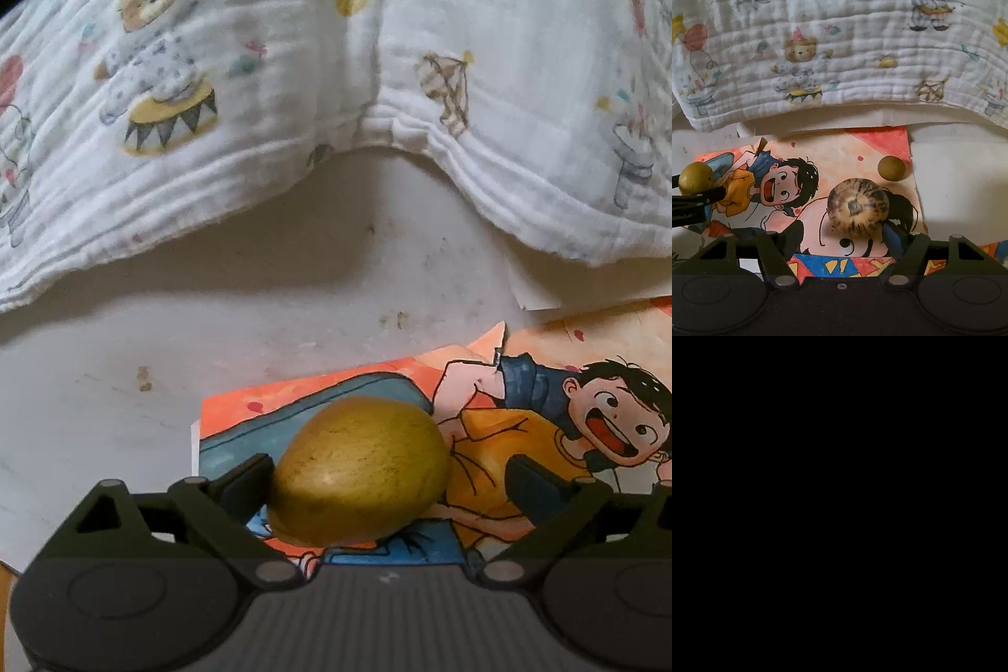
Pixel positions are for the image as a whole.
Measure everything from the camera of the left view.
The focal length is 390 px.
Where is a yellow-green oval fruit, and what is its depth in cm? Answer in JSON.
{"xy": [360, 472], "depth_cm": 11.5}
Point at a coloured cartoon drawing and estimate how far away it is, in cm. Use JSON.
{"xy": [569, 367], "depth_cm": 21.3}
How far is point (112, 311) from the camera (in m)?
0.163
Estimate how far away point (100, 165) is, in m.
0.096
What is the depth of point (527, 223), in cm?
10.9
